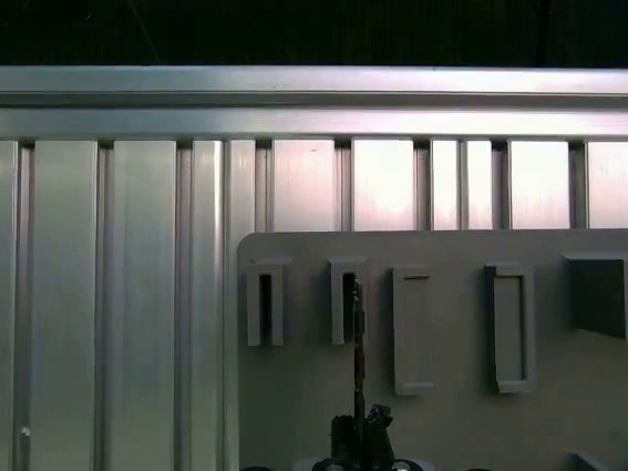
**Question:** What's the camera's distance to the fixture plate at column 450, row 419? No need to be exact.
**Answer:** 0.21m.

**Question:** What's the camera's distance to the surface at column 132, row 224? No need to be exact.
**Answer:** 0.22m.

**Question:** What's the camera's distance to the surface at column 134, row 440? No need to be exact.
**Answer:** 0.21m.

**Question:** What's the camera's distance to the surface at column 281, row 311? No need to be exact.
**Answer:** 0.19m.

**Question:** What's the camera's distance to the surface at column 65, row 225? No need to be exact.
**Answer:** 0.22m.

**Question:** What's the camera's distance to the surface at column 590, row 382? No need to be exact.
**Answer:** 0.21m.

